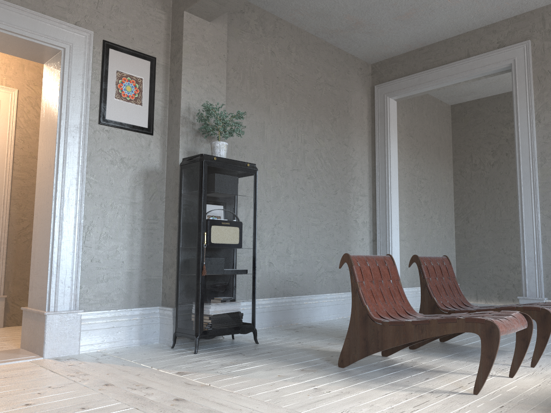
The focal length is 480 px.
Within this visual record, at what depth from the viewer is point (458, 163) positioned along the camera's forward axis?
312 inches

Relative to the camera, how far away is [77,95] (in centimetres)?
353

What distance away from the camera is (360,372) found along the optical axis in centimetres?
285

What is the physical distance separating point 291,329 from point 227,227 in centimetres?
144

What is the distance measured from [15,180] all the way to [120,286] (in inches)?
81.8

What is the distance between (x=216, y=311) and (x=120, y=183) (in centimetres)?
126

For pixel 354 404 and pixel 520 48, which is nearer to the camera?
pixel 354 404

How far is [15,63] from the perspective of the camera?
4911 mm

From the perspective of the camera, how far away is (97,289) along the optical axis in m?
3.55

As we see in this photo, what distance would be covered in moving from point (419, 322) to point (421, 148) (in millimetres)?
5038

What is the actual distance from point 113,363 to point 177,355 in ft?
1.42

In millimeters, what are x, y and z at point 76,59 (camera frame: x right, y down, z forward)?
(-1632, -1090, 3544)

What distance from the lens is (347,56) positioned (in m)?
6.07

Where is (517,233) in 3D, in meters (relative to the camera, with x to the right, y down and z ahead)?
(3.35, 0.41, 7.19)

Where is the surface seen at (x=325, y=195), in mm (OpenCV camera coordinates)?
(346, -128, 5547)

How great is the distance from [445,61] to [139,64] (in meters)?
3.57

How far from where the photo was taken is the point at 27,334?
11.3 feet

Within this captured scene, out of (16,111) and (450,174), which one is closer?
(16,111)

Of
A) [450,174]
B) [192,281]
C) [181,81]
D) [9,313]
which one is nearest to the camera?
[192,281]

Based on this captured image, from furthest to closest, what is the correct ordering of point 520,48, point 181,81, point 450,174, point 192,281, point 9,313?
1. point 450,174
2. point 520,48
3. point 9,313
4. point 181,81
5. point 192,281

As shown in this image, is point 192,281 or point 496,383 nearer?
point 496,383

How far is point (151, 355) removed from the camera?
3330 millimetres

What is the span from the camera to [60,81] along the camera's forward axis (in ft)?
11.4
